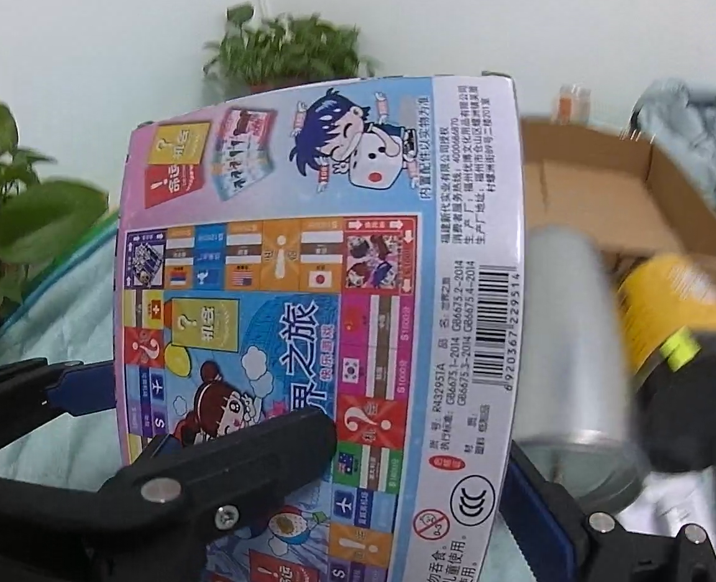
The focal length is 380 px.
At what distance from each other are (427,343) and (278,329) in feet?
0.128

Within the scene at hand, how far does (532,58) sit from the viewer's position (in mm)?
785

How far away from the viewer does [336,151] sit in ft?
0.314

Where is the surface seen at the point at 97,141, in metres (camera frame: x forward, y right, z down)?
(0.629, -0.541, -0.334)

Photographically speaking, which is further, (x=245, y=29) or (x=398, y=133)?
(x=245, y=29)

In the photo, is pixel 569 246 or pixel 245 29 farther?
pixel 245 29

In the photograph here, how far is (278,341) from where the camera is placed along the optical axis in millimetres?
99

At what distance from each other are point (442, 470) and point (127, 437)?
0.110 m

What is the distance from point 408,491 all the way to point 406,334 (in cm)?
4.0

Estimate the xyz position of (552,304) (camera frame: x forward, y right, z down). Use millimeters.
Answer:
(188, 105, 5)

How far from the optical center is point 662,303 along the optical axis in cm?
17.8

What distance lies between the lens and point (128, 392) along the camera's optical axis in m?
0.114

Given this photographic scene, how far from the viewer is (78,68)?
1.720ft

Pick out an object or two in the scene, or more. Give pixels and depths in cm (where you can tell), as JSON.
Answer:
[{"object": "yellow-and-black canister", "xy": [685, 357]}, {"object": "silver can", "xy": [573, 344], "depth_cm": 16.4}]

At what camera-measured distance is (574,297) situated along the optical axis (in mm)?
185

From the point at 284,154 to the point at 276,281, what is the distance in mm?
35

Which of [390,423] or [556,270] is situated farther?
[556,270]

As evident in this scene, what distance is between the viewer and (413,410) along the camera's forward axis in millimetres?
88
